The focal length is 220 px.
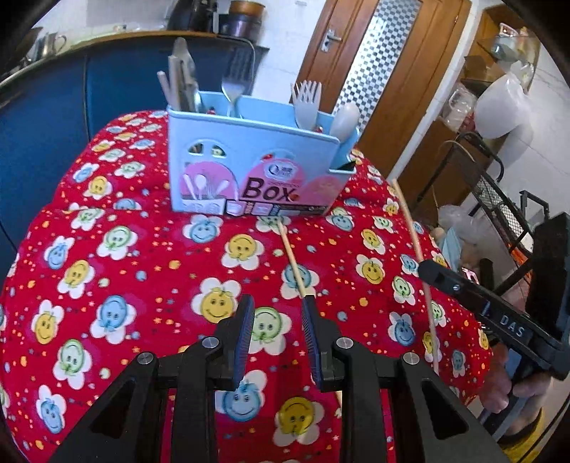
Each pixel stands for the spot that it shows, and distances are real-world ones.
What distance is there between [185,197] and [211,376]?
6.78 inches

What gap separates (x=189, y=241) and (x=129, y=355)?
11.3 cm

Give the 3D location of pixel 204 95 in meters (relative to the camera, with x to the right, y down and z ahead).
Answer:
(-0.072, -0.141, 0.166)

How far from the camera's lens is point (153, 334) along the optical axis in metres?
0.129

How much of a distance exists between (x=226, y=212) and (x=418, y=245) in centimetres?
19.0

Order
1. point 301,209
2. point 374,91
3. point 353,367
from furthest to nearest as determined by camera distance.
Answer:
point 374,91
point 301,209
point 353,367

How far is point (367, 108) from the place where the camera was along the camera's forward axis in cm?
119.4

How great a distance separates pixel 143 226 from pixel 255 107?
162 millimetres

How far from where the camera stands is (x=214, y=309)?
0.157 meters

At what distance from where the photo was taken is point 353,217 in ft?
0.904

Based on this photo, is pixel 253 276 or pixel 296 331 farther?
pixel 253 276

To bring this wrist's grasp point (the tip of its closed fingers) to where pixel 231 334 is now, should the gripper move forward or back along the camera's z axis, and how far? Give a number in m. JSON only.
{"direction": "back", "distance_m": 0.045}

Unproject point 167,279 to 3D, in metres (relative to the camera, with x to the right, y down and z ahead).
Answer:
(-0.090, 0.029, 0.159)

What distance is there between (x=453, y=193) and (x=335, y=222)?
2.440 ft

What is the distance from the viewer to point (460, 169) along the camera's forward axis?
48.7cm

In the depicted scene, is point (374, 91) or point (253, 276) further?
point (374, 91)

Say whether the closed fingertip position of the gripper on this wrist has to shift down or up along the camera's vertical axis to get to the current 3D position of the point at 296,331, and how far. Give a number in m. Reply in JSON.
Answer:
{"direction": "down", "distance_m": 0.033}

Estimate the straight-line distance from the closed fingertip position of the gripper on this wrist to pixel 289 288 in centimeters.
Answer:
5.6

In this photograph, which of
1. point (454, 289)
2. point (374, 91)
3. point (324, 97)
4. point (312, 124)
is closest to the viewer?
point (454, 289)

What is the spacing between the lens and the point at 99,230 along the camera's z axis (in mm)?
162

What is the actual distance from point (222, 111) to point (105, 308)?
8.11 inches

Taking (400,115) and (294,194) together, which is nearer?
(294,194)

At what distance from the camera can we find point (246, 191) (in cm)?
20.2

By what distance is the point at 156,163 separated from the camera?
0.814 ft

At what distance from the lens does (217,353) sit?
73 mm

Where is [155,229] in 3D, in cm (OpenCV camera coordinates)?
(-11.8, -1.3, 18.6)

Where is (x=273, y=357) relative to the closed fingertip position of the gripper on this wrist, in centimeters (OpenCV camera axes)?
(-0.4, 4.7, 1.4)
